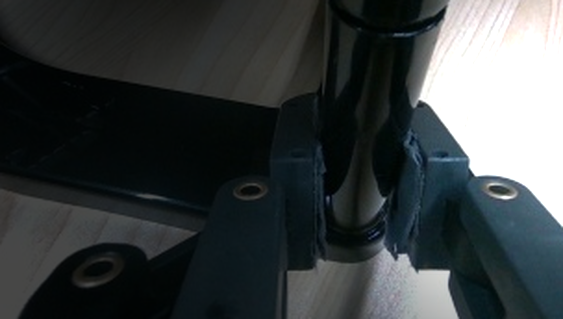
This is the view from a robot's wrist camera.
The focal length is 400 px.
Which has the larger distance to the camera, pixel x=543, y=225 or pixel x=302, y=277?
pixel x=302, y=277
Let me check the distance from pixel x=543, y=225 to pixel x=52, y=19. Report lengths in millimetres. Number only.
186
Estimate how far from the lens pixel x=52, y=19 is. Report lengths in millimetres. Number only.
170
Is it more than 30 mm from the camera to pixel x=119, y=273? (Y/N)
Y
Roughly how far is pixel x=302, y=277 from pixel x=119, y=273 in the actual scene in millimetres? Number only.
55
